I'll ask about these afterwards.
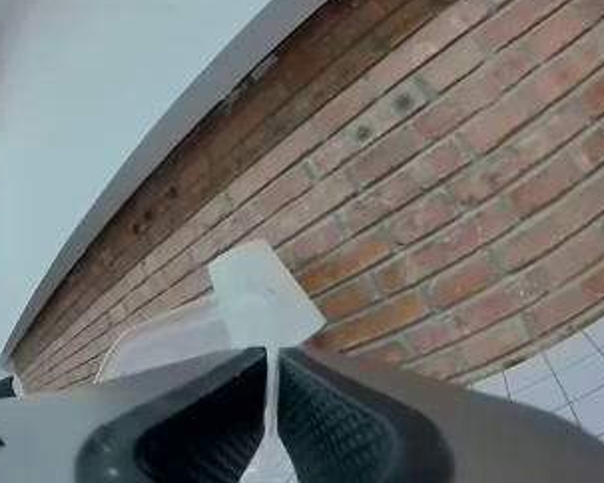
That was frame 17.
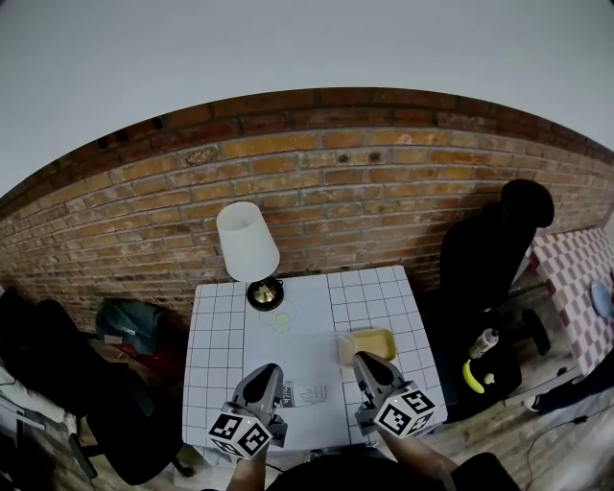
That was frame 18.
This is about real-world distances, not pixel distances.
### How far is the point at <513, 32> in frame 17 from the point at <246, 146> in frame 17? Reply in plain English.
They're about 21.0 in apart.

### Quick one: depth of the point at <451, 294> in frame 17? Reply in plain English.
It's about 18.6 in away.

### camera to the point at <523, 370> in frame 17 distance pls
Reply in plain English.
15.4 in, roughly.

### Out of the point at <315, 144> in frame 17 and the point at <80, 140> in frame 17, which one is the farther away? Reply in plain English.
I think the point at <80, 140> in frame 17.

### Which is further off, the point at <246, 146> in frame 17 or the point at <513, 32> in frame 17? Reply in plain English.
The farther one is the point at <246, 146> in frame 17.

